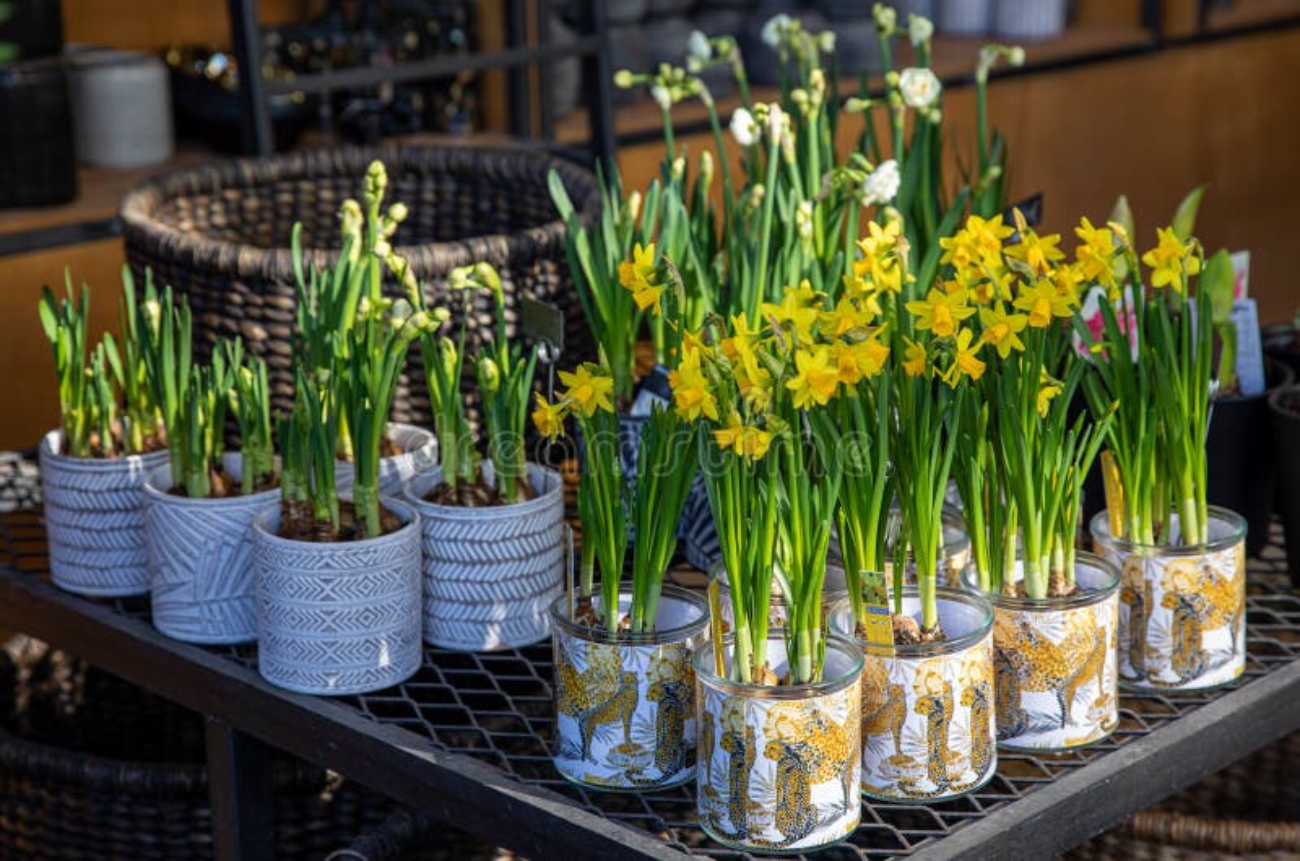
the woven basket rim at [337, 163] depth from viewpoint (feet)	9
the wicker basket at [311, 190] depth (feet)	9
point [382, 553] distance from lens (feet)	7
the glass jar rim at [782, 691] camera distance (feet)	6
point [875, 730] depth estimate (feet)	6
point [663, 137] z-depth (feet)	14
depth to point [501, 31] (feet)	13
